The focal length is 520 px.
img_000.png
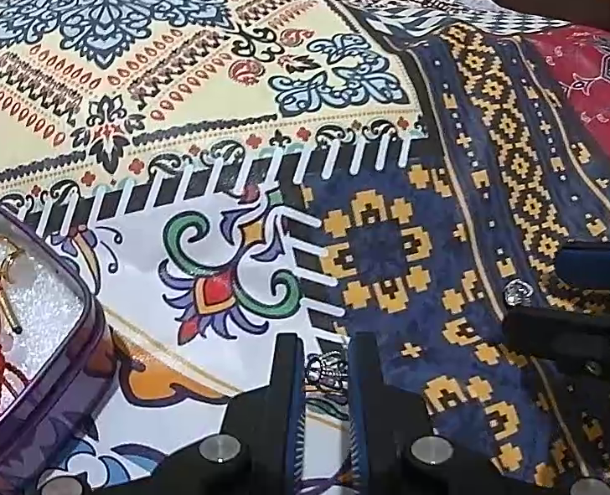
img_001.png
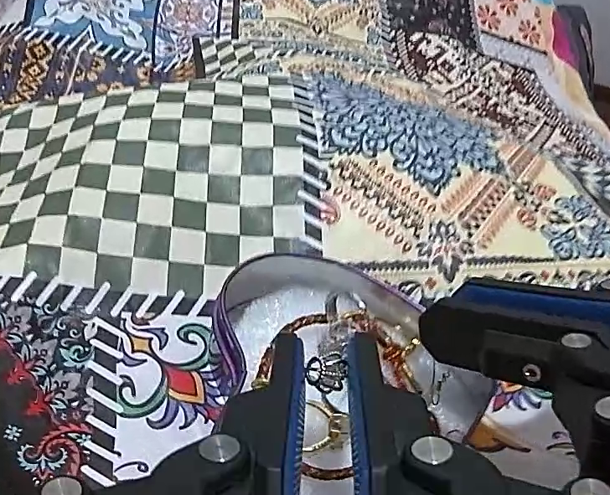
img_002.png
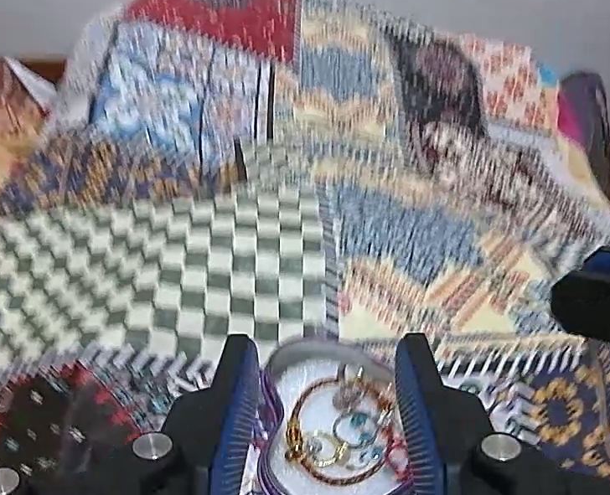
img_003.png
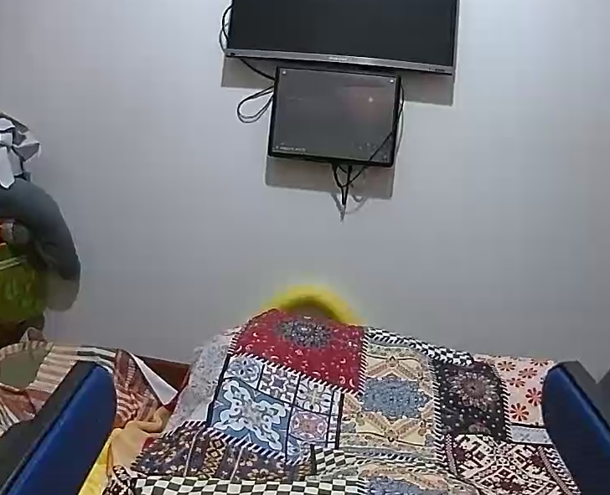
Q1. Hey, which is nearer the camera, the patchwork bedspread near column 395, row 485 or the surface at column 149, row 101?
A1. Should be the patchwork bedspread near column 395, row 485.

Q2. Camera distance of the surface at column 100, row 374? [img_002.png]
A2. Around 256 mm.

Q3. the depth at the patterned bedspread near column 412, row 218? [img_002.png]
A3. About 380 mm from the camera.

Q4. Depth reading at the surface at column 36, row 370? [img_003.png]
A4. 1104 mm from the camera.

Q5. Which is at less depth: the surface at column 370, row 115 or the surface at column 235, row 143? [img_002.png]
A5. It looks like the surface at column 235, row 143 is nearer.

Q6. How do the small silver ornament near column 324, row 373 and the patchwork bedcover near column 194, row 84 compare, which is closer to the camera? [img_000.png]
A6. The small silver ornament sits closer.

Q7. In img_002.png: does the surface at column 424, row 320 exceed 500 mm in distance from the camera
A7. no

